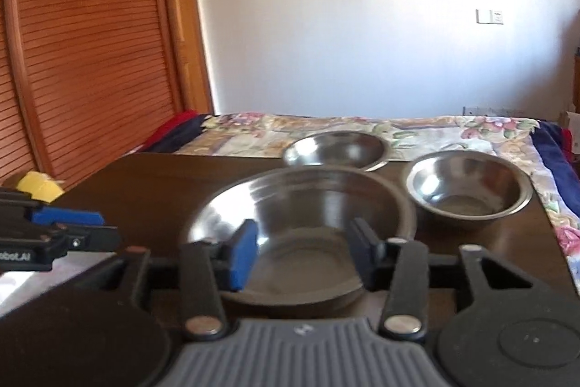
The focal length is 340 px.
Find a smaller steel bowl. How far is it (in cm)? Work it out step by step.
Position in the image: (363, 151)
Endpoints: (288, 146), (389, 152)
Size in pixels = √((389 - 288)² + (152 - 146)²) = 101 px
Physical size ≈ 12.7 cm
Distance from the camera = focal length × physical size / size in pixels = 340 × 12.7 / 101 = 42.8 cm
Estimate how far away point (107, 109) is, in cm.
105.7
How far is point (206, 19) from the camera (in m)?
2.31
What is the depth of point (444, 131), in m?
1.22
